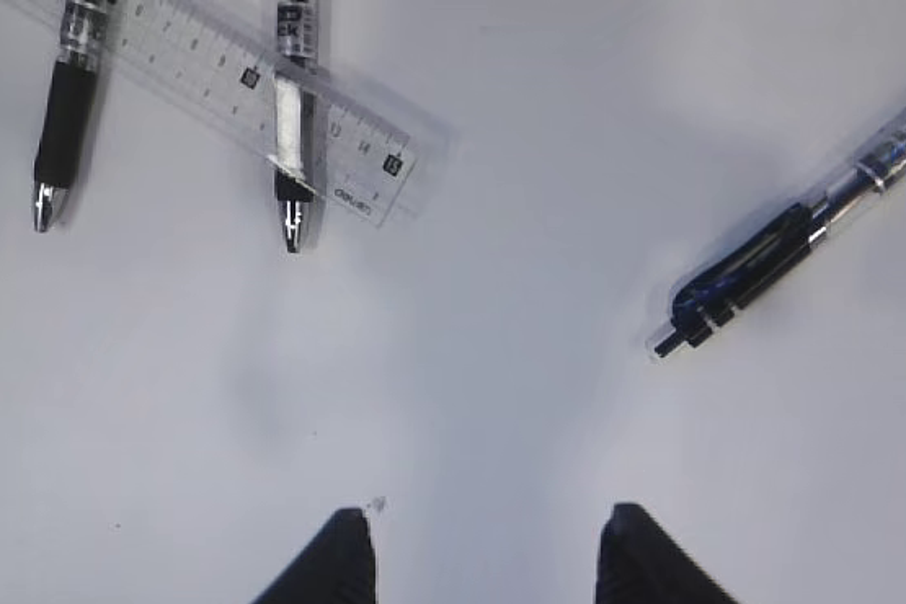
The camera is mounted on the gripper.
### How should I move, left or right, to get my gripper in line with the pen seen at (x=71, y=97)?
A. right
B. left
B. left

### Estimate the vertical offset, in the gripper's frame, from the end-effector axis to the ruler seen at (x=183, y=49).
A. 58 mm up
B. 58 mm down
A. 58 mm up

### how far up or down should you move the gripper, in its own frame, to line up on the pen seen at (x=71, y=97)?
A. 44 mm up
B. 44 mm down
A. 44 mm up

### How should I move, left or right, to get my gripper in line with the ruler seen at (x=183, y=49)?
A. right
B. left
B. left

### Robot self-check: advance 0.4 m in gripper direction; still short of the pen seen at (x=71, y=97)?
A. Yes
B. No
B. No

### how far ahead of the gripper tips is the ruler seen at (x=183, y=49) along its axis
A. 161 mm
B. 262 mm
A. 161 mm

